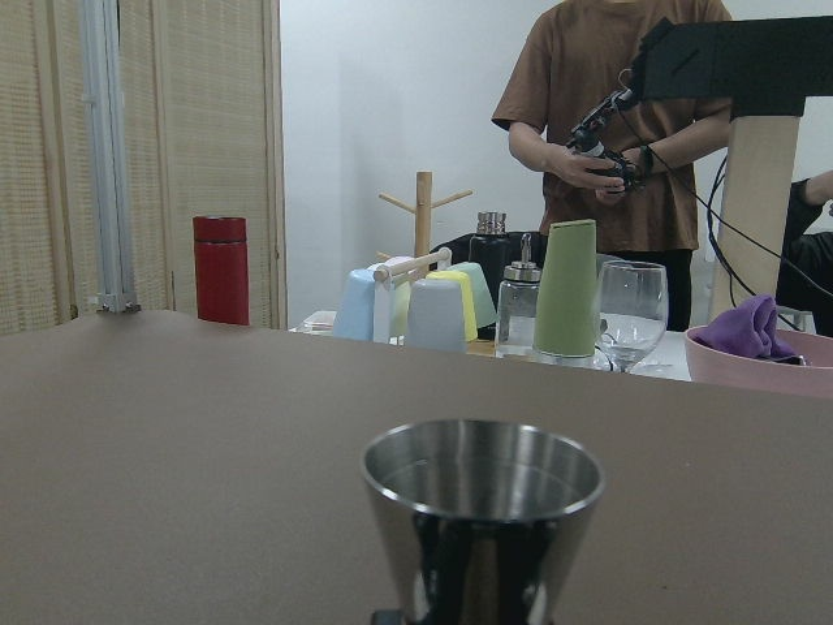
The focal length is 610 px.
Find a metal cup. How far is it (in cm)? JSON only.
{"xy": [482, 504], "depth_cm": 14.0}
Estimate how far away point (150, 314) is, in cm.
73.6
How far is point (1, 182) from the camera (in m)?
1.051
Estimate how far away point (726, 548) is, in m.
0.291
